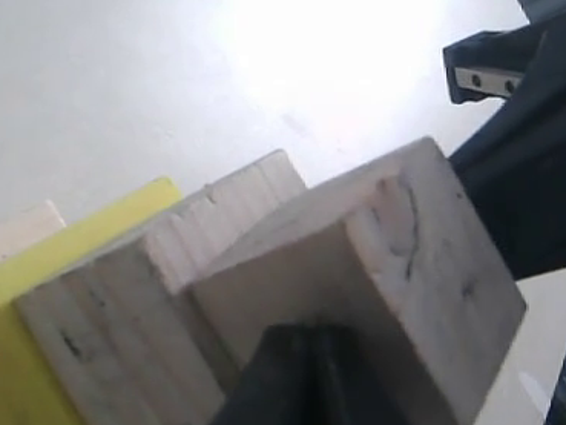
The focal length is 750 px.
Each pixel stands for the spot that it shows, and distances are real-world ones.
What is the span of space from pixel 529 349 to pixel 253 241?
1.679 ft

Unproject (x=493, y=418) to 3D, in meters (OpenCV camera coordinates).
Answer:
(0.147, 0.144, 0.534)

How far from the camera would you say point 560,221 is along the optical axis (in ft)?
0.541

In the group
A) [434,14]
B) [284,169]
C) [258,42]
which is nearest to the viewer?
[284,169]

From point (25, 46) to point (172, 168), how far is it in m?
0.092

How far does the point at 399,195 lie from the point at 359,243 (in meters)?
0.015

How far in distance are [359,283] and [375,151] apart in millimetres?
424

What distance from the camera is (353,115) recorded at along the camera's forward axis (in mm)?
524

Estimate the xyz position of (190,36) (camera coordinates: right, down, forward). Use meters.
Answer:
(-0.053, -0.102, 0.433)

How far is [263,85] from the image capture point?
0.464 m

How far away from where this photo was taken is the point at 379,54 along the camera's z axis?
572mm

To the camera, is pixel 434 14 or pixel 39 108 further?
pixel 434 14

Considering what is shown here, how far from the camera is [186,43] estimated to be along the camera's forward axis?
0.428 m

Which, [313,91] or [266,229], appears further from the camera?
[313,91]

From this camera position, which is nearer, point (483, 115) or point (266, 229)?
point (266, 229)

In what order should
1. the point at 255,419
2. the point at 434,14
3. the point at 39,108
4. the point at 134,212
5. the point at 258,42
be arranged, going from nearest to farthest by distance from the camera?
the point at 255,419, the point at 134,212, the point at 39,108, the point at 258,42, the point at 434,14

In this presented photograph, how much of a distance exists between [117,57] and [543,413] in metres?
0.417

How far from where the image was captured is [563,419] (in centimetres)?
58.4

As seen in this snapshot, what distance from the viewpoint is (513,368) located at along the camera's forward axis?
0.571 m

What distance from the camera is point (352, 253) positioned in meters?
0.112

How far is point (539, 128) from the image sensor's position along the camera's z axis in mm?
159

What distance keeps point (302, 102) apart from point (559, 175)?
1.113ft

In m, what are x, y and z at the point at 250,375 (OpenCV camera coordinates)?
(-0.004, 0.021, 0.099)
